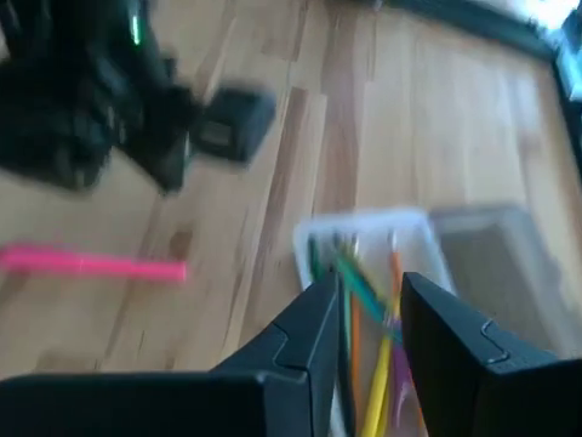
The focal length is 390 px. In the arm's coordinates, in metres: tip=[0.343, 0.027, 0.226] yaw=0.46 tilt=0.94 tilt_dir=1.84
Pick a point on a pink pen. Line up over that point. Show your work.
Pink pen: pixel (18, 256)
Where the gripper would land: (265, 396)
Error right in the picture ≈ -0.191 m
Error up in the picture ≈ 0.083 m
Picture right, in the arm's axes = (cos(yaw), sin(yaw)) = (cos(0.46), sin(0.46)) = (0.896, 0.444)
Picture up, in the arm's axes = (-sin(yaw), cos(yaw)) = (-0.444, 0.896)
Move = error right × picture right + error up × picture up = -0.191 × (0.896, 0.444) + 0.083 × (-0.444, 0.896) = (-0.208, -0.010) m
Target = tip + move = (0.343, 0.027) + (-0.208, -0.010) = (0.135, 0.017) m
Distance to move = √((-0.208)² + (-0.010)²) = 0.208 m
Lined up to begin with (within 0.02 m)? 0.208 ≥ 0.02, so no
